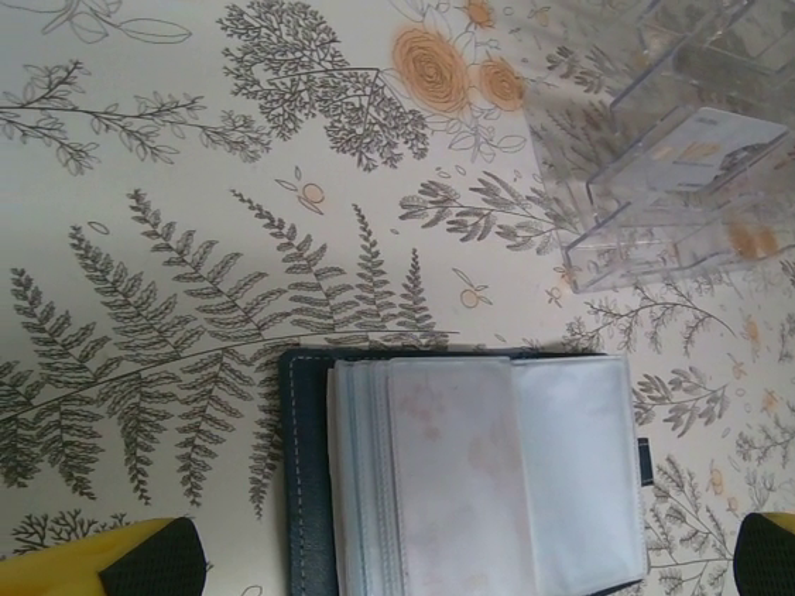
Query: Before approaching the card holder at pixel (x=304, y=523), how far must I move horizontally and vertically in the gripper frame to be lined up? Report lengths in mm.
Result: left 48 millimetres, down 49 millimetres
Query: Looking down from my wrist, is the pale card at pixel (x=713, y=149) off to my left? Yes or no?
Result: no
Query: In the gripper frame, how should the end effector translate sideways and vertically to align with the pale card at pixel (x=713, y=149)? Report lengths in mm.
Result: right 116 millimetres, up 41 millimetres
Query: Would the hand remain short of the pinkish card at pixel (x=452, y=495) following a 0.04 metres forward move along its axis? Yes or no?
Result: yes
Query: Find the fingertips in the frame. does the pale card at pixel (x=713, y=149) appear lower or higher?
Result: higher
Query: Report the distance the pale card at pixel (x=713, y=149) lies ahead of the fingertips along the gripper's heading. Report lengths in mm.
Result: about 195 millimetres
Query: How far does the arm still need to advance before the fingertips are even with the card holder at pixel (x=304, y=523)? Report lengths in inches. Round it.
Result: about 2 inches
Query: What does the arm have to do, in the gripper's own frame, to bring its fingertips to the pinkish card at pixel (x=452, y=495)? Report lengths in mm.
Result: left 3 millimetres, down 57 millimetres, forward 76 millimetres
